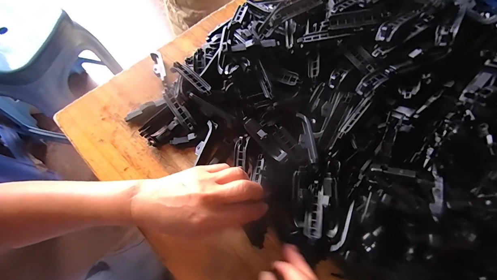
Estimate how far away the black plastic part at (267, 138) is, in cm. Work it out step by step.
Opposite edges: (246, 119), (283, 160)
True span ≈ 7.0 cm
Span in the image = √((283 − 246)² + (160 − 119)²) = 55 px
Focal length ≈ 250 px
Depth = focal length × true span ÷ span in the image = 250 × 7.0 ÷ 55 = 31.8 cm
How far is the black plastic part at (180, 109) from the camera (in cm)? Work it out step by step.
Opposite edges: (164, 89), (193, 129)
True span ≈ 6.8 cm
Span in the image = √((193 − 164)² + (129 − 89)²) = 49 px
Depth = focal length × true span ÷ span in the image = 250 × 6.8 ÷ 49 = 34.7 cm
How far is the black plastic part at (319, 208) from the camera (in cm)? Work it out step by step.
Opposite edges: (324, 177), (312, 239)
True span ≈ 7.4 cm
Span in the image = √((324 − 312)² + (239 − 177)²) = 63 px
Depth = focal length × true span ÷ span in the image = 250 × 7.4 ÷ 63 = 29.4 cm
